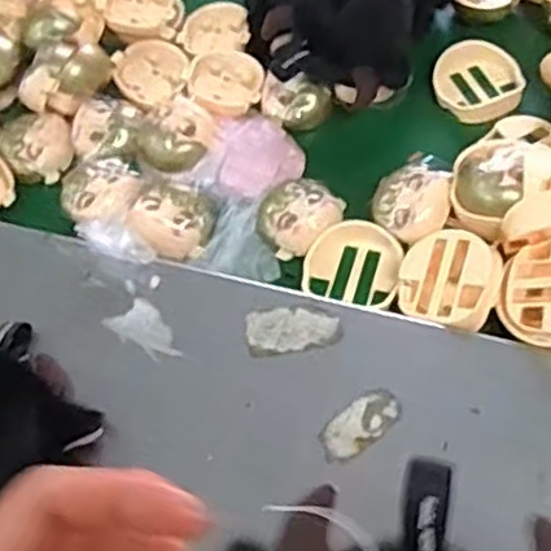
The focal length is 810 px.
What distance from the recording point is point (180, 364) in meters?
0.417

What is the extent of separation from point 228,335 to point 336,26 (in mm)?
193

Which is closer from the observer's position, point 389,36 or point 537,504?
point 537,504

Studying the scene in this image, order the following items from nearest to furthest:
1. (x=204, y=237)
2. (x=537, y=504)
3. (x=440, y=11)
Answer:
(x=537, y=504) → (x=204, y=237) → (x=440, y=11)

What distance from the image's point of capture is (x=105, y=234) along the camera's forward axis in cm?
44.0

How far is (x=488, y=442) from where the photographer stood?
1.229 feet

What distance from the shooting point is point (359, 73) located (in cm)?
48.3

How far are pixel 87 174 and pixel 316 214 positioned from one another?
0.144 metres

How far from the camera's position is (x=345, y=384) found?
0.399 m

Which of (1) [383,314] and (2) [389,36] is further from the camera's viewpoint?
(2) [389,36]

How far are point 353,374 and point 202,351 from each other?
78 millimetres

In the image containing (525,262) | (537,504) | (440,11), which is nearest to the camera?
(537,504)

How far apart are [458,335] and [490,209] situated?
72 mm

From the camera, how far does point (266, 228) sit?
46.7 cm

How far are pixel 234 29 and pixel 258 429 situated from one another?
0.950 ft

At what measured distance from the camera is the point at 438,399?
0.389 metres

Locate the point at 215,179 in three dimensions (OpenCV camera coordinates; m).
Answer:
(-0.036, -0.058, 0.491)

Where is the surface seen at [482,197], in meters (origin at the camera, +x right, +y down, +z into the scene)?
(0.112, -0.042, 0.426)

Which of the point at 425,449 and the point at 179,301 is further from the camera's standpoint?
the point at 179,301

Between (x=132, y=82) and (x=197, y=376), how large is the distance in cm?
22.1

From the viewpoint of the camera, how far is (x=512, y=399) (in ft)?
1.263

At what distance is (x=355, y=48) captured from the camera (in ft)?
1.571

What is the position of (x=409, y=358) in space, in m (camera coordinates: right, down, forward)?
(0.067, 0.041, 0.403)
